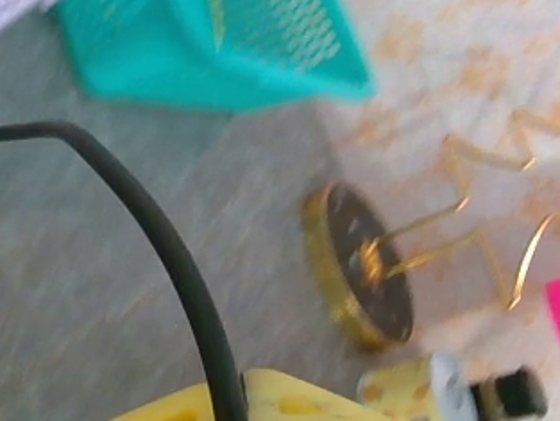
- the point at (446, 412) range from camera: 0.532 m
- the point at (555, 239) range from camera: 0.685 m
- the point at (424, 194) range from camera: 0.742 m
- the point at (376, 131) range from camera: 0.765 m
